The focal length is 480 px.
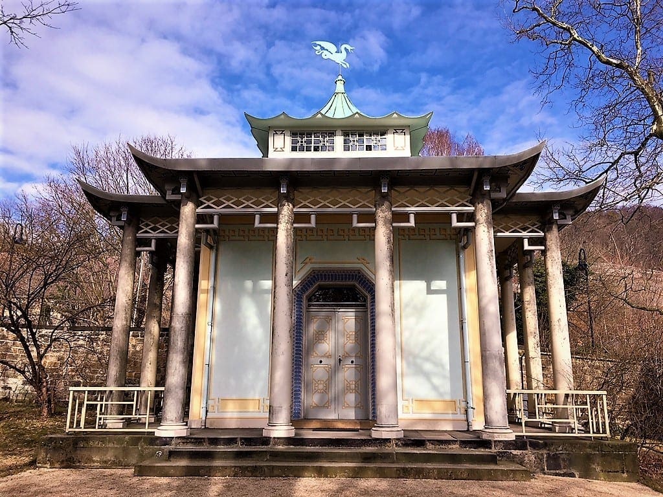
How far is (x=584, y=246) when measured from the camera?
2039cm

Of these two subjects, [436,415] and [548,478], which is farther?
[436,415]

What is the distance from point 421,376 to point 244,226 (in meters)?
4.40

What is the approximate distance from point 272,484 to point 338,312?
13.1 feet

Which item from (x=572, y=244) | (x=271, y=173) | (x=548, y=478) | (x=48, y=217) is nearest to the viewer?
(x=548, y=478)

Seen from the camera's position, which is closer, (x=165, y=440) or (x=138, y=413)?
(x=165, y=440)

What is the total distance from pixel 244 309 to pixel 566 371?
5.78 meters

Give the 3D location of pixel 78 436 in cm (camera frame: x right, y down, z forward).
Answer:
(-376, 279, 715)

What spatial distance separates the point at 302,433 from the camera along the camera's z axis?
7.39m

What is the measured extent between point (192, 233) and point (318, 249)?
253 centimetres

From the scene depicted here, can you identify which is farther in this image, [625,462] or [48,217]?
[48,217]

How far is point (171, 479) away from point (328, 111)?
27.4 ft

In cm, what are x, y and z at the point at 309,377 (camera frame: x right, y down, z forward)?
(-43, 248, 926)

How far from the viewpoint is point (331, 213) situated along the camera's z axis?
26.9 ft

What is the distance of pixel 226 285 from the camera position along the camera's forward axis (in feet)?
30.4

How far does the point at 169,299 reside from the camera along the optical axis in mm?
21203

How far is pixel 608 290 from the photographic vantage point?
11719 millimetres

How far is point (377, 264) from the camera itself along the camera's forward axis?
767 centimetres

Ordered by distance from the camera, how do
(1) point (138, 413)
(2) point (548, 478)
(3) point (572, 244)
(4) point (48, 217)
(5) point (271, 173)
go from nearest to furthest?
(2) point (548, 478) → (5) point (271, 173) → (1) point (138, 413) → (4) point (48, 217) → (3) point (572, 244)

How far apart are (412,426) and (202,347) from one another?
4.04 metres

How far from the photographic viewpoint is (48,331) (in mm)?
13227

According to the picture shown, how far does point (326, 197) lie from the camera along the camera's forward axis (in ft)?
27.3

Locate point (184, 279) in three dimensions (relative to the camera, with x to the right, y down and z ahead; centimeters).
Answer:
(-233, 50, 768)
